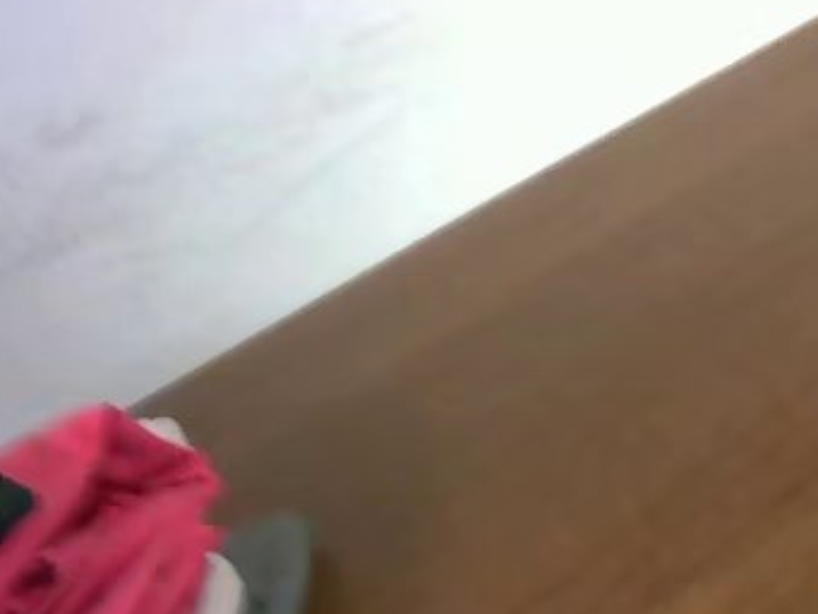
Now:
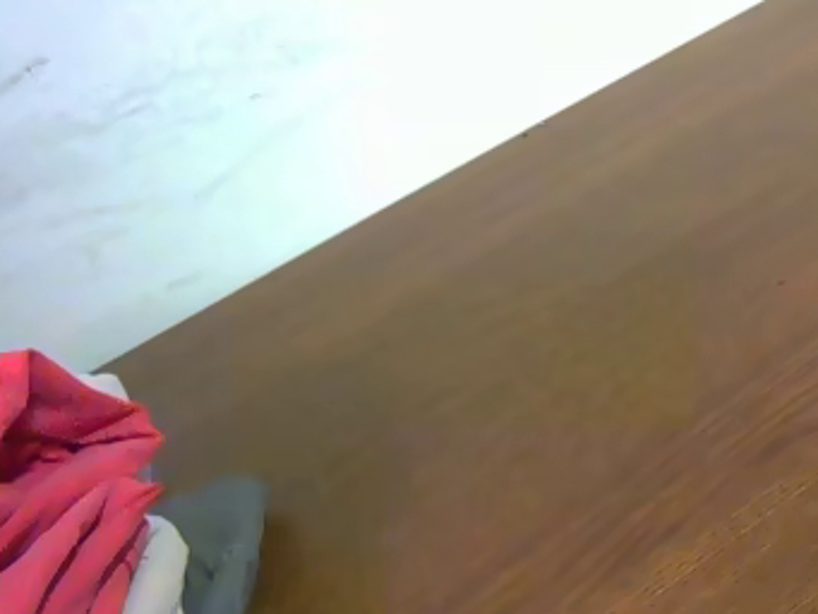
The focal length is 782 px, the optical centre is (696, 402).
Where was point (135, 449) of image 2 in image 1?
[196, 494]
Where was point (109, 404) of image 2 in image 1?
[171, 450]
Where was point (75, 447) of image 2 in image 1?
[142, 490]
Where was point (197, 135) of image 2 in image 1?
[238, 180]
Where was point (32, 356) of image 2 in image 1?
[107, 410]
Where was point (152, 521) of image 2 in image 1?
[209, 558]
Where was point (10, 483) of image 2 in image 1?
[89, 527]
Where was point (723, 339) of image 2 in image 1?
[742, 382]
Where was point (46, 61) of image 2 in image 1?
[101, 115]
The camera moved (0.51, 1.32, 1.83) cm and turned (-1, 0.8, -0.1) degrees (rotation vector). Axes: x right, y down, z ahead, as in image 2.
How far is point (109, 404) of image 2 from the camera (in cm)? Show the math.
Same point in image 1: (171, 450)
Lens distortion: too large to triangulate
Depth ≈ 27.6 cm
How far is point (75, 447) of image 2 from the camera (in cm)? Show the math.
Same point in image 1: (142, 490)
Lens distortion: too large to triangulate
Depth ≈ 26.1 cm
